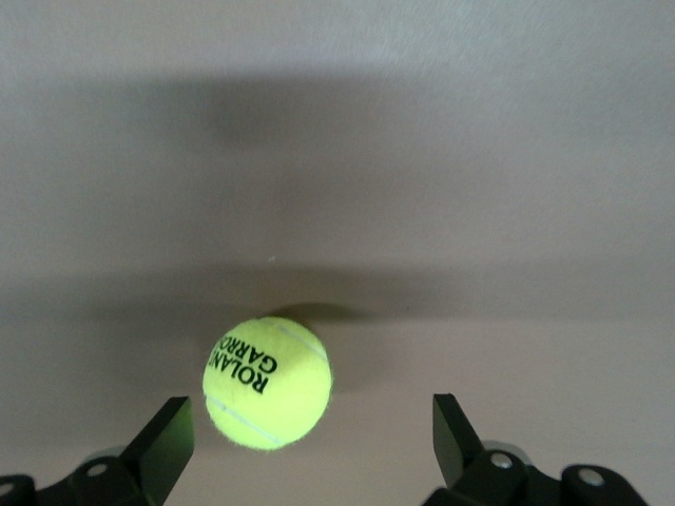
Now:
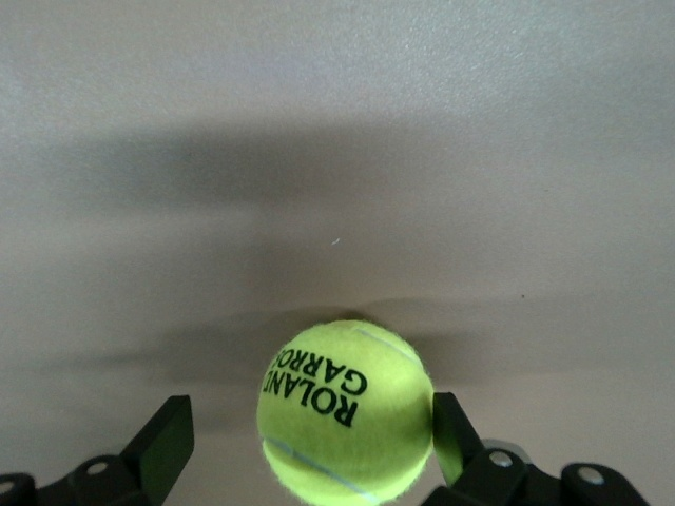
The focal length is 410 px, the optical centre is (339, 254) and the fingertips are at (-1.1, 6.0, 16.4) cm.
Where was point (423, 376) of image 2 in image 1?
[323, 364]
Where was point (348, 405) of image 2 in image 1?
[262, 379]
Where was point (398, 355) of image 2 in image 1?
[303, 347]
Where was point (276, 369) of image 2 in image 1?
[218, 350]
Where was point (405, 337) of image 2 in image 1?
[316, 333]
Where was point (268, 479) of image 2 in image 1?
[209, 424]
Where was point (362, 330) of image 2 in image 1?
[282, 326]
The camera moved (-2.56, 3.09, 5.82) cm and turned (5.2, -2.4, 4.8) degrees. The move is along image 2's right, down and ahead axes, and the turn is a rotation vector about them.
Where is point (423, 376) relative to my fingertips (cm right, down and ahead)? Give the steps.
In image 1: (323, 364)
Lens distortion: small
With the camera's turn undone = (323, 364) rotated by (-5.2, 2.4, -4.8) degrees = (351, 405)
Shift in x = 351 − 423 = -72 px
Pixels from centre = 351 − 339 = 12 px
Depth = (focal length × move right − pixels from centre × move ahead) / shift = (410 × (-2.56) − 12 × 5.82) / (-72) = (-1049.6 − 69.84) / (-72) = -1119.44 / (-72) = 15.5 cm
Right of the camera = (x − centre x) × depth / focal length = (423 − 339) × 15.5 / 410 = 3.2 cm
Down from the camera = (y − centre y) × depth / focal length = (376 − 254) × 15.5 / 410 = 4.6 cm
Offset = (right, down, depth) − fingertips = (3.2, 4.6, 15.5) − (-1.1, 6.0, 16.4) = (4.3, -1.4, -0.9) cm
Between the fingers? maybe
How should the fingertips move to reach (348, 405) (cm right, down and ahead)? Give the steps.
In image 1: (262, 379)
Lens distortion: small
With the camera's turn undone = (262, 379) rotated by (-5.2, 2.4, -4.8) degrees = (290, 425)
Shift in x = 290 − 348 = -58 px
Pixels from centre = 290 − 339 = -49 px
Depth = (focal length × move right − pixels from centre × move ahead) / shift = (410 × (-2.56) − (-49) × 5.82) / (-58) = (-1049.6 − (-285.18)) / (-58) = -764.42 / (-58) = 13.2 cm
Right of the camera = (x − centre x) × depth / focal length = (348 − 339) × 13.2 / 410 = 0.3 cm
Down from the camera = (y − centre y) × depth / focal length = (405 − 254) × 13.2 / 410 = 4.9 cm
Offset = (right, down, depth) − fingertips = (0.3, 4.9, 13.2) − (-1.1, 6.0, 16.4) = (1.4, -1.1, -3.2) cm
Between the fingers? maybe
